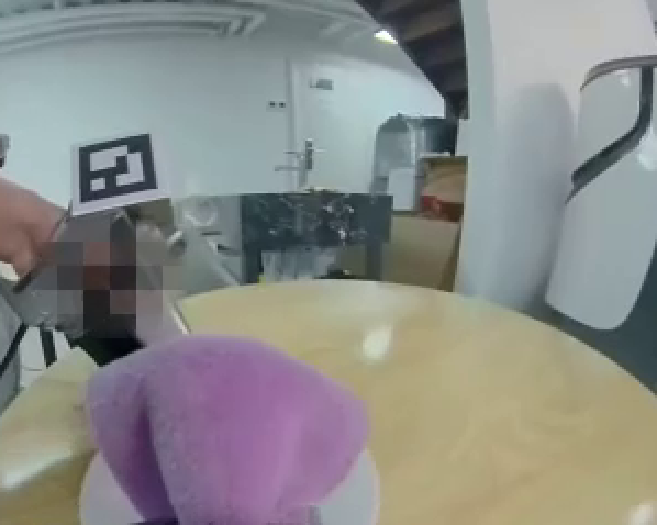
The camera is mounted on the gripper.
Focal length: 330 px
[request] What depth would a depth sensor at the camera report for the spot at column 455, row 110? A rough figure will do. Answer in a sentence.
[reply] It's 2932mm away.
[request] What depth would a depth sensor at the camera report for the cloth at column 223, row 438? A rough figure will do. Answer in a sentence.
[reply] It's 81mm away.
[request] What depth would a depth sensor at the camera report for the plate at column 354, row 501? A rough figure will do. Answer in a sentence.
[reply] It's 140mm away.
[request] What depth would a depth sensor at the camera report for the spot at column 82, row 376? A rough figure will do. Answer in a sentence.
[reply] It's 220mm away.
